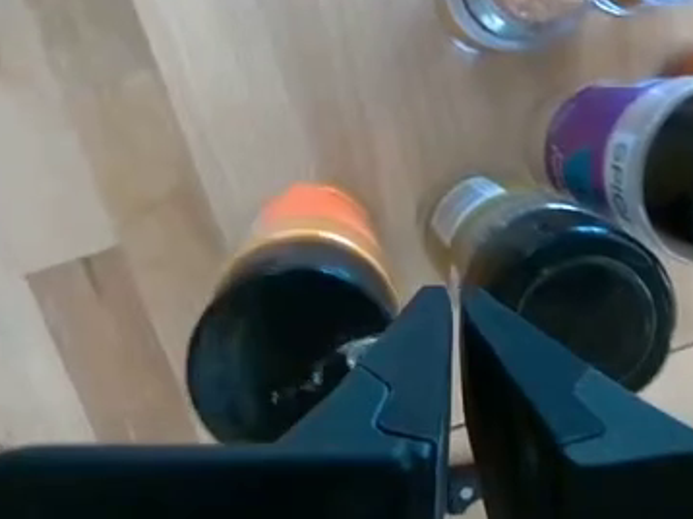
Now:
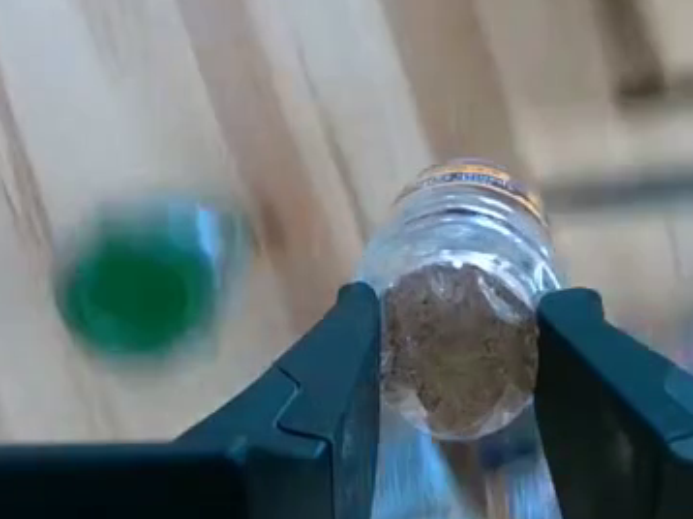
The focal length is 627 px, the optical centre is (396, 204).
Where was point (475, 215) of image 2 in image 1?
moved
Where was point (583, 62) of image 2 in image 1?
hidden
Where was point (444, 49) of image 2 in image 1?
[118, 371]
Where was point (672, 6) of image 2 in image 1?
hidden
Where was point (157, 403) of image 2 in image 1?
out of view
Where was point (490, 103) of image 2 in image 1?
[172, 421]
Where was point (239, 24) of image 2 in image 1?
out of view
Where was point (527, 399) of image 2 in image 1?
on the gripper
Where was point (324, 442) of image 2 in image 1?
on the gripper
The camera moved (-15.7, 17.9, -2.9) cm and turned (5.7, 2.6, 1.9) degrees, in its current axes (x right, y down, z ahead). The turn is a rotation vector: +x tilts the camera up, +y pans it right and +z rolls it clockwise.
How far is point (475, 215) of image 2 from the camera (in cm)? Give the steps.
Same point in image 1: it moved, so can't triangulate
Depth ≈ 11.6 cm
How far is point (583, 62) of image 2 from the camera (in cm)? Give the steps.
Same point in image 1: hidden, so can't triangulate
Depth ≈ 30.4 cm
